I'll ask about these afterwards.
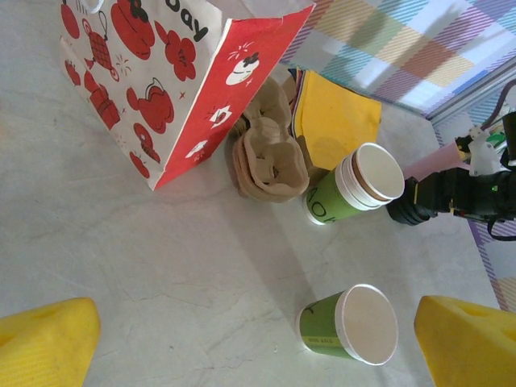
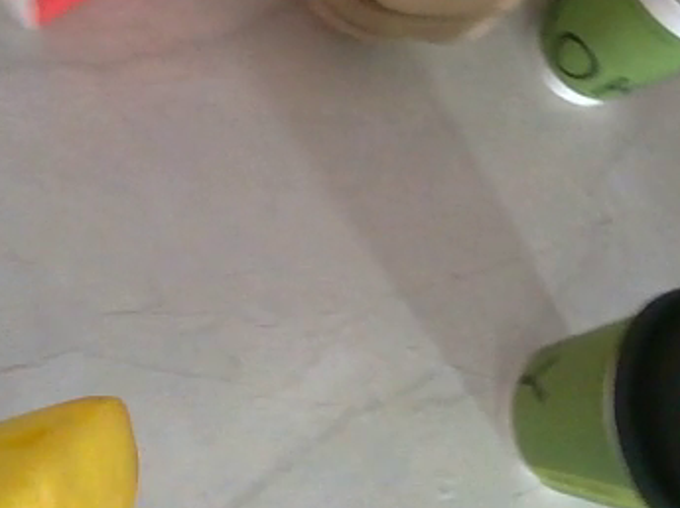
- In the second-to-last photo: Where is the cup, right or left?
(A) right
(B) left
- A
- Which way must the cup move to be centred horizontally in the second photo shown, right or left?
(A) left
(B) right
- A
